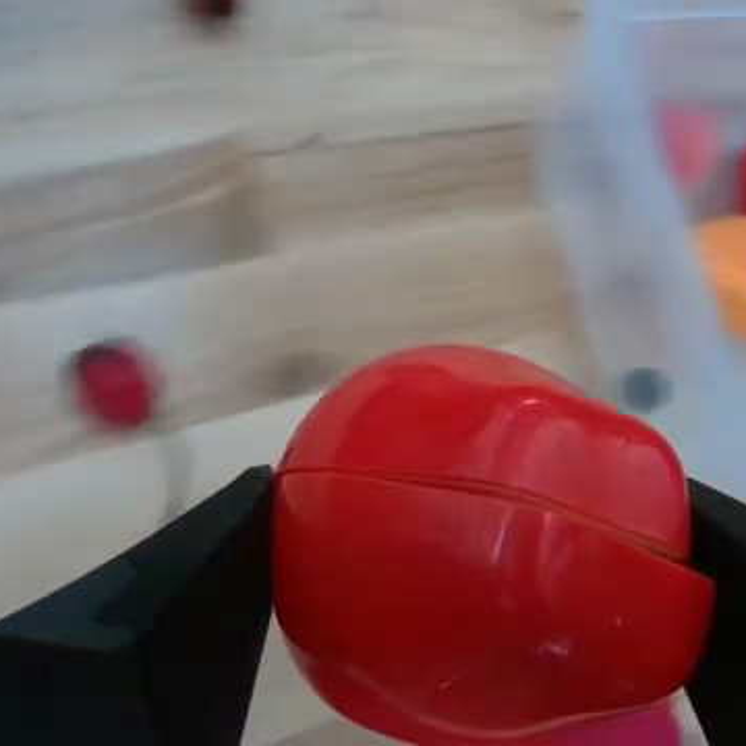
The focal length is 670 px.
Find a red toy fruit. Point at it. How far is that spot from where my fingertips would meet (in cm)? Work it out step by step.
Where the fingertips would meet: pixel (454, 497), depth ≈ 11.0 cm
Red toy fruit: pixel (488, 543), depth ≈ 7.5 cm
Forward = object depth - fingertip depth = 7.5 - 11.0 = -3.5 cm
Right of the fingertips ≈ 0.1 cm
Down from the fingertips ≈ -0.1 cm
Straight-line distance = sqrt(forward^2 + right^2 + down^2) = sqrt((-3.5)^2 + 0.1^2 + (-0.1)^2) = 3.5 cm
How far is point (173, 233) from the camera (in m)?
0.19
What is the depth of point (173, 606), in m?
0.07
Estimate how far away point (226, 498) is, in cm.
9.3
